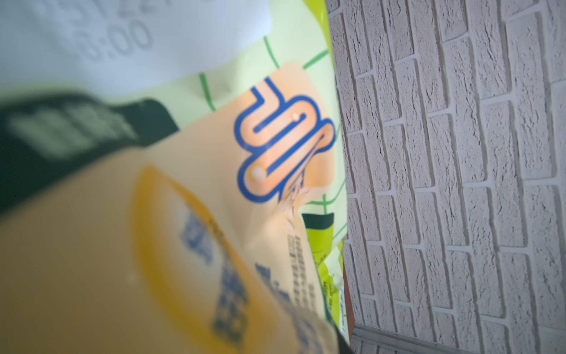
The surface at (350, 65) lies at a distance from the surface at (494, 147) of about 36.5 cm.
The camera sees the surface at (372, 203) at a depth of 57.9 cm.
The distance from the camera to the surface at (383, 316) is 62.1 cm.
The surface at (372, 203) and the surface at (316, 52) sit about 58.1 cm from each other.
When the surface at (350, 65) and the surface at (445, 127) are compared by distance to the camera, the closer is the surface at (445, 127).
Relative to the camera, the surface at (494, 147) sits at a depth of 42.5 cm.
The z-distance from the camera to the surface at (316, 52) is 8.1 cm.
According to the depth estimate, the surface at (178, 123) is 5.8 cm from the camera.
